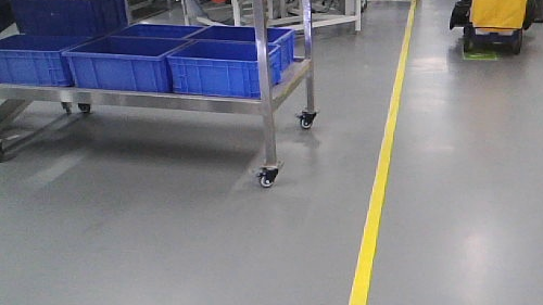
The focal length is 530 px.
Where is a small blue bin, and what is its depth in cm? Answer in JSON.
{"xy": [111, 62], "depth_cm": 235.8}
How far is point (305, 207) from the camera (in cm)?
229.0
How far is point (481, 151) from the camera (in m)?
2.822
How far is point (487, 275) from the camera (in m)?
1.886
